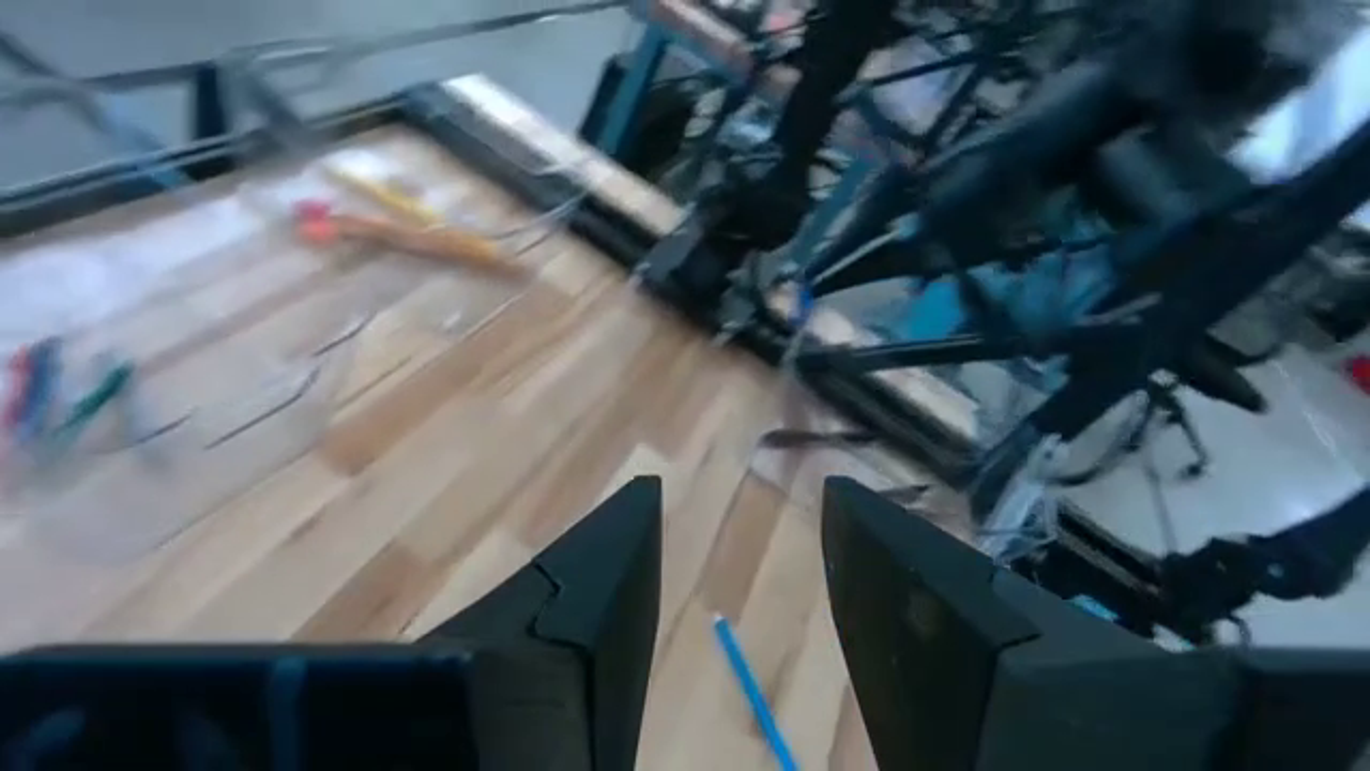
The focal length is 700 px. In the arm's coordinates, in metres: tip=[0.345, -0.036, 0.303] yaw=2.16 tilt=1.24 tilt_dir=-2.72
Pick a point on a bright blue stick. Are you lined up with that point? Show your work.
Bright blue stick: pixel (763, 716)
Spot straight below the gripper: below the image
Gap right in the image: about 0.187 m
Gap up in the image: about 0.127 m
Image right, in the arm's axes = (cos(yaw), sin(yaw)) = (cos(2.16), sin(2.16)) = (-0.556, 0.831)
Image up, in the arm's axes = (-sin(yaw), cos(yaw)) = (-0.831, -0.556)
Move = gap right * image right + gap up * image up = 0.187 * (-0.556, 0.831) + 0.127 * (-0.831, -0.556) = (-0.210, 0.085) m
Goal = tip + move = (0.345, -0.036) + (-0.210, 0.085) = (0.135, 0.049) m
Distance to move = sqrt((-0.210)^2 + 0.085^2) = 0.227 m
Lined up (within 0.02 m)? 0.227 >= 0.02, so no
